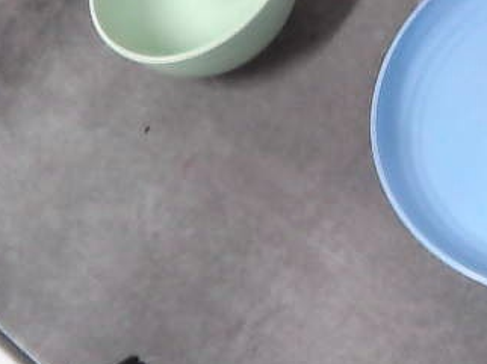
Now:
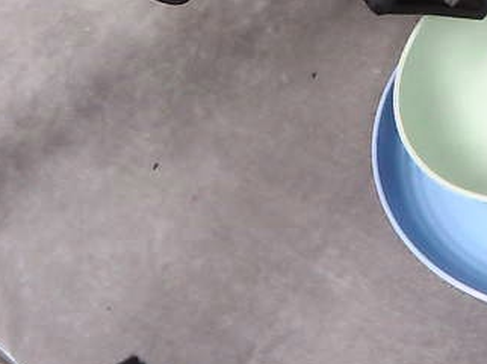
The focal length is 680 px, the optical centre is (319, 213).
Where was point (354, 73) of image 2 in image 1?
[355, 36]
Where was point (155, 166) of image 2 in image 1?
[146, 130]
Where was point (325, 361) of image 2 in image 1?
[316, 338]
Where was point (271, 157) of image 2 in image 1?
[266, 124]
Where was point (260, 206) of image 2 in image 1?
[254, 175]
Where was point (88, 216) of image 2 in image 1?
[77, 180]
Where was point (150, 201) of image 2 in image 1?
[140, 166]
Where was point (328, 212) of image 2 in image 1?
[324, 183]
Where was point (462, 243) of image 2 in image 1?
[460, 221]
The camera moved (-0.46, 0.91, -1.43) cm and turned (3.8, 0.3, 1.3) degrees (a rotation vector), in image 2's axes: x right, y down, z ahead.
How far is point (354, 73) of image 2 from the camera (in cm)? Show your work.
Match in image 1: (355, 36)
Lens distortion: small
Without the rotation = (355, 36) rotated by (-3.8, -0.3, -1.3) degrees = (347, 83)
Parallax in y = 83 - 73 = 10 px
Pixels from centre = 83 - 213 = -130 px
Depth = (focal length * move down - pixels from centre * move ahead) / parallax = (680 * 0.91 - (-130) * (-1.43)) / 10 = (618.8 - 185.9) / 10 = 432.9 / 10 = 43.3 cm
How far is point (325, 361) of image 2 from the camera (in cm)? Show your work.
Match in image 1: (316, 338)
Lens distortion: small
Without the rotation = (316, 338) rotated by (-3.8, -0.3, -1.3) degrees = (316, 385)
Parallax in y = 385 - 361 = 24 px
Pixels from centre = 385 - 213 = 172 px
Depth = (focal length * move down - pixels from centre * move ahead) / parallax = (680 * 0.91 - 172 * (-1.43)) / 24 = (618.8 - (-245.96)) / 24 = 864.76 / 24 = 36.0 cm
